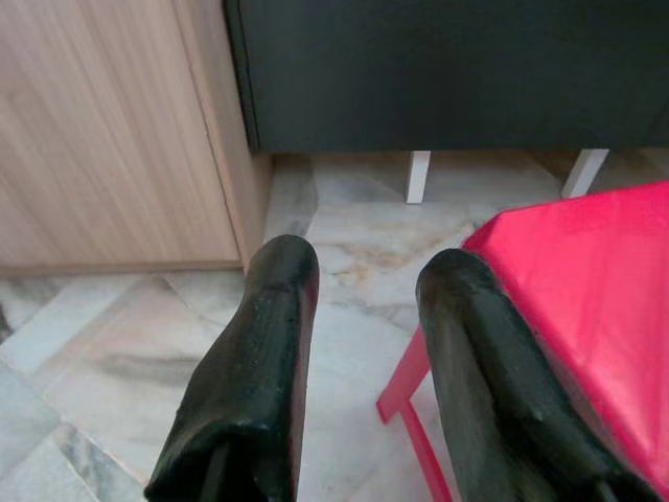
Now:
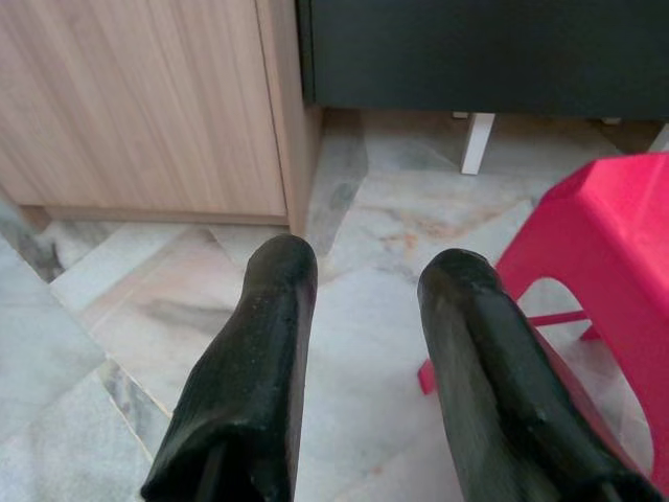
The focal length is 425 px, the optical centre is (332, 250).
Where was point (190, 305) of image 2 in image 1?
[148, 357]
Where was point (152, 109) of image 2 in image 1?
[97, 169]
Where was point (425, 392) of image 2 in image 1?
[385, 421]
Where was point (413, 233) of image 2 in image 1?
[364, 265]
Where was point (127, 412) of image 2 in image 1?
[86, 476]
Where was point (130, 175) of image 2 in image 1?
[78, 232]
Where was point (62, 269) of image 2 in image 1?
[10, 331]
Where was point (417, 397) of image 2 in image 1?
[378, 427]
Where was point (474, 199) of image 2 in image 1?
[420, 227]
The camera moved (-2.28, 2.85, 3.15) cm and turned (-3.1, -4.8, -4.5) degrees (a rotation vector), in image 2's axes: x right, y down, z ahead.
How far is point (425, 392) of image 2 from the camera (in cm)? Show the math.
Match in image 1: (385, 421)
Lens distortion: small
Corrected for the turn = (385, 421) rotated by (3.1, 4.8, 4.5) degrees = (407, 402)
Parallax in x = 407 - 425 = -18 px
Pixels from centre = 407 - 332 = 75 px
Depth = (focal length × move right - pixels from centre × move ahead) / parallax = (425 × (-2.28) - 75 × 3.15) / (-18) = (-969 - 236.25) / (-18) = -1205.25 / (-18) = 67.0 cm
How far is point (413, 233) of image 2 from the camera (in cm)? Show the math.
Match in image 1: (364, 265)
Lens distortion: small
Corrected for the turn = (364, 265) rotated by (3.1, 4.8, 4.5) degrees = (400, 246)
Parallax in x = 400 - 413 = -13 px
Pixels from centre = 400 - 332 = 68 px
Depth = (focal length × move right - pixels from centre × move ahead) / parallax = (425 × (-2.28) - 68 × 3.15) / (-13) = (-969 - 214.2) / (-13) = -1183.2 / (-13) = 91.0 cm
